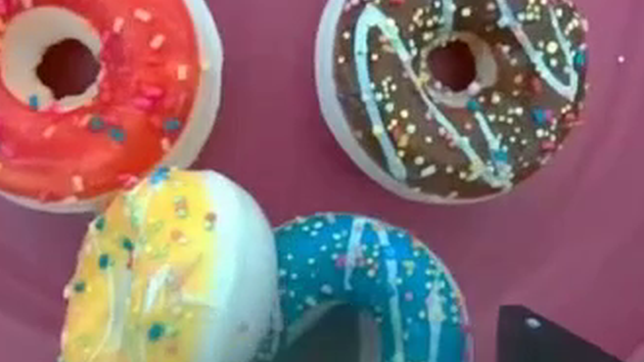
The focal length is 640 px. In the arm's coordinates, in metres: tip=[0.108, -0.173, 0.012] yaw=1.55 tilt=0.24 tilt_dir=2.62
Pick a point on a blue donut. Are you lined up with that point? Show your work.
Blue donut: pixel (353, 261)
Spot straight below the gripper: (440, 332)
Offset right in the image: about -0.015 m
Offset up in the image: about 0.014 m
Image right, in the arm's axes = (cos(yaw), sin(yaw)) = (cos(1.55), sin(1.55)) = (0.021, 1.000)
Image up, in the arm's axes = (-sin(yaw), cos(yaw)) = (-1.000, 0.021)
Move = offset right * image right + offset up * image up = -0.015 * (0.021, 1.000) + 0.014 * (-1.000, 0.021) = (-0.014, -0.015) m
Target = tip + move = (0.108, -0.173) + (-0.014, -0.015) = (0.094, -0.188) m
Distance to move = sqrt((-0.014)^2 + (-0.015)^2) = 0.021 m
Lined up (within 0.02 m)? 0.021 >= 0.02, so no
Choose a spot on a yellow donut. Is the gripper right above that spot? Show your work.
Yellow donut: pixel (171, 290)
Spot straight below the gripper: (440, 332)
Offset right in the image: about -0.040 m
Offset up in the image: about 0.014 m
Image right, in the arm's axes = (cos(yaw), sin(yaw)) = (cos(1.55), sin(1.55)) = (0.021, 1.000)
Image up, in the arm's axes = (-sin(yaw), cos(yaw)) = (-1.000, 0.021)
Move = offset right * image right + offset up * image up = -0.040 * (0.021, 1.000) + 0.014 * (-1.000, 0.021) = (-0.015, -0.040) m
Target = tip + move = (0.108, -0.173) + (-0.015, -0.040) = (0.093, -0.213) m
Distance to move = sqrt((-0.015)^2 + (-0.040)^2) = 0.043 m
Lined up (within 0.02 m)? 0.043 >= 0.02, so no
